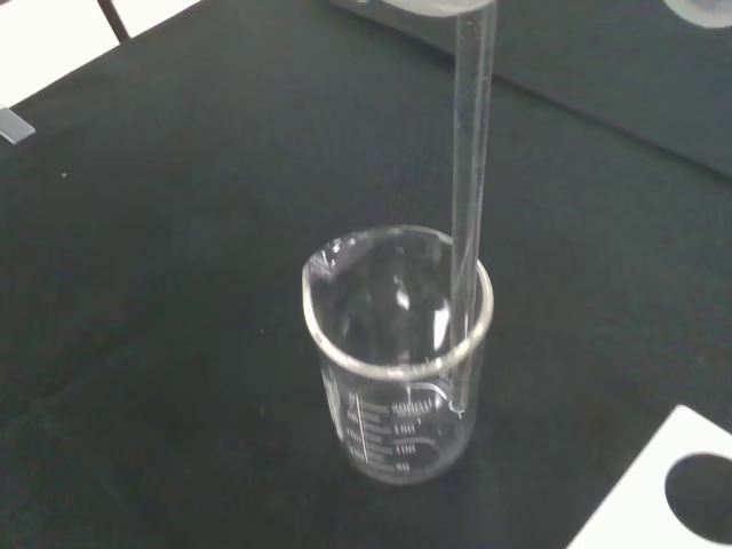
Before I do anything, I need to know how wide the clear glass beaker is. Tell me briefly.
The estimated width of the clear glass beaker is 6.3 cm.
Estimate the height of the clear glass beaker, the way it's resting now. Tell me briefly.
As it sits, the clear glass beaker is 9.6 cm tall.
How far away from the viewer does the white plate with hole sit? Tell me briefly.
The camera is separated from the white plate with hole by 20.8 cm.
